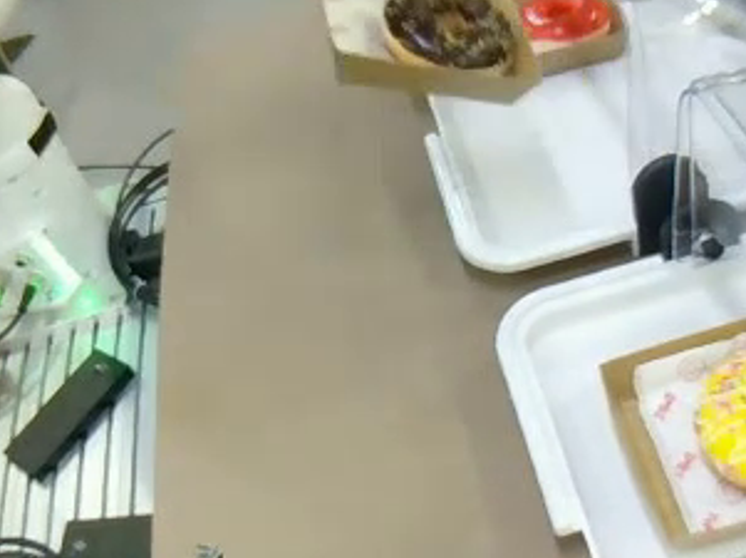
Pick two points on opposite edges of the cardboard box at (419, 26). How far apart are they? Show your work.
Physical size ≈ 13.7 cm
Edges: (325, 14), (527, 40)
Apparent size = √((527 − 325)² + (40 − 14)²) = 204 px
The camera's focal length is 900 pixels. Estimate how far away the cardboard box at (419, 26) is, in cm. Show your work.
Depth = focal length × physical size / apparent size = 900 × 13.7 / 204 = 60.4 cm
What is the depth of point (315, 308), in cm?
68.0
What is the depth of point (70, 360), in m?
0.914
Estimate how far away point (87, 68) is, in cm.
302.7
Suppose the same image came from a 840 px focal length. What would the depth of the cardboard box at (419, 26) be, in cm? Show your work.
Depth = focal length × physical size / apparent size = 840 × 13.7 / 204 = 56.4 cm
